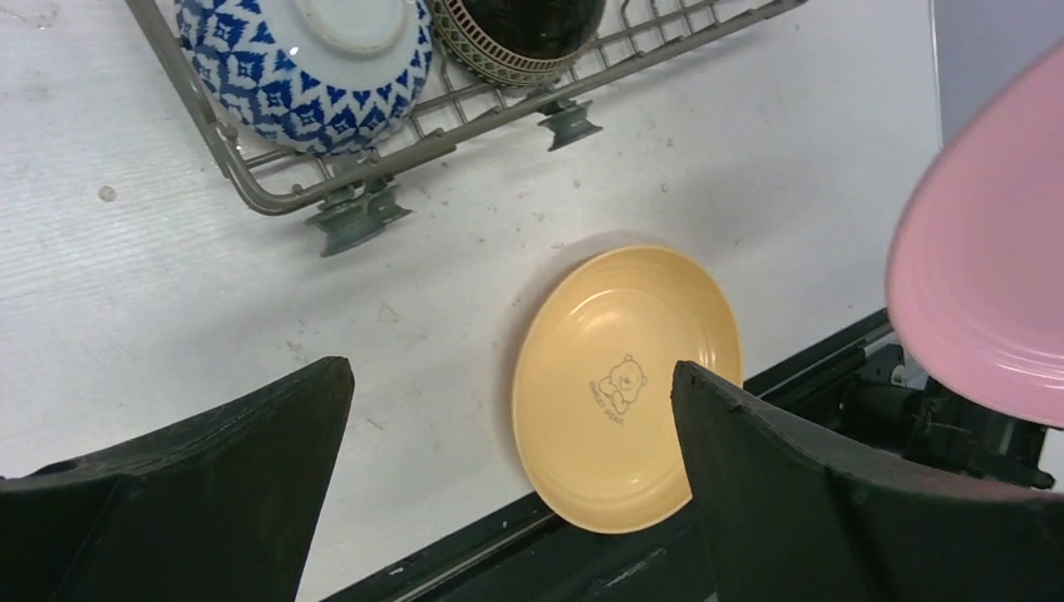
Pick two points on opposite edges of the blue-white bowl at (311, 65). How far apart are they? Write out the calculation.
Actual size ≈ 10.0 cm
Edges: (200, 77), (427, 77)
Size in pixels = 427 - 200 = 227 px
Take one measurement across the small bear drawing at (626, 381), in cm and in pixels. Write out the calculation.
Actual size ≈ 3.2 cm
Edges: (610, 398), (640, 368)
Size in pixels = √((640 - 610)² + (398 - 368)²) = 42 px
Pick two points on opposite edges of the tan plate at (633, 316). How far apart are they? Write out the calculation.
Actual size ≈ 19.6 cm
Edges: (565, 517), (678, 254)
Size in pixels = √((678 - 565)² + (517 - 254)²) = 286 px
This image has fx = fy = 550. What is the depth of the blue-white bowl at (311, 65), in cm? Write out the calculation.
Distance = focal length · actual size / size in pixels = 550 · 10.0 / 227 = 24.2 cm
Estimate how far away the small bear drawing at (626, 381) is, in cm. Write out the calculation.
Distance = focal length · actual size / size in pixels = 550 · 3.2 / 42 = 41.9 cm
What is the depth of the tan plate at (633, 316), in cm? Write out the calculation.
Distance = focal length · actual size / size in pixels = 550 · 19.6 / 286 = 37.7 cm
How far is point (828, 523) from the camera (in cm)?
7.1
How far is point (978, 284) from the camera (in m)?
0.213
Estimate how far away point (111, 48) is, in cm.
24.5
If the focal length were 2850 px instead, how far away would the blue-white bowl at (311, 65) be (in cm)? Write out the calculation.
Distance = focal length · actual size / size in pixels = 2850 · 10.0 / 227 = 125.6 cm
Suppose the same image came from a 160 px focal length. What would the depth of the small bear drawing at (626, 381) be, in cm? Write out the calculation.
Distance = focal length · actual size / size in pixels = 160 · 3.2 / 42 = 12.2 cm
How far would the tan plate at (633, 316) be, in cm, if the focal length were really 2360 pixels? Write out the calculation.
Distance = focal length · actual size / size in pixels = 2360 · 19.6 / 286 = 161.7 cm
